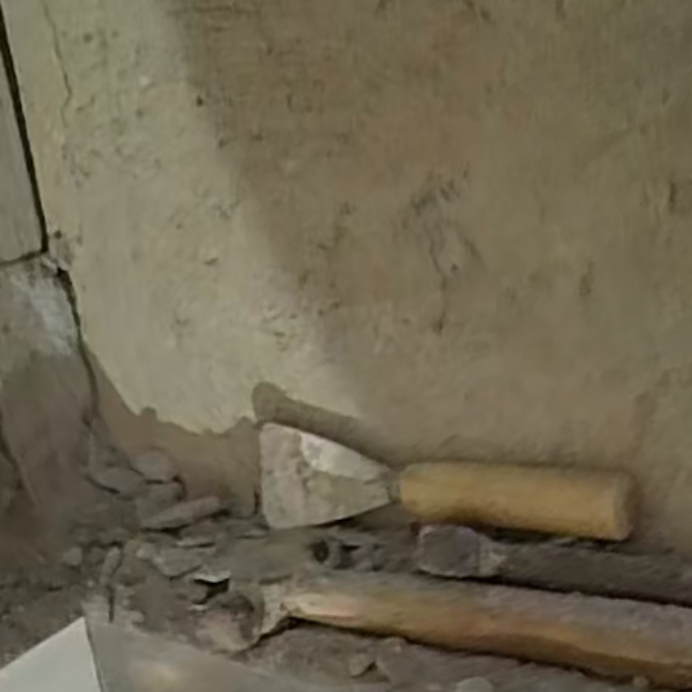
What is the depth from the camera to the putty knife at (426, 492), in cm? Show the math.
Edges: (260, 475), (636, 489)
True span parallel to the image plane ~ 20.6 cm
Apparent span = sqrt((636 - 260)**2 + (489 - 475)**2) = 376 px
Focal length ~ 1000 px
Depth = focal length * true span / apparent span = 1000 * 20.6 / 376 = 54.8 cm
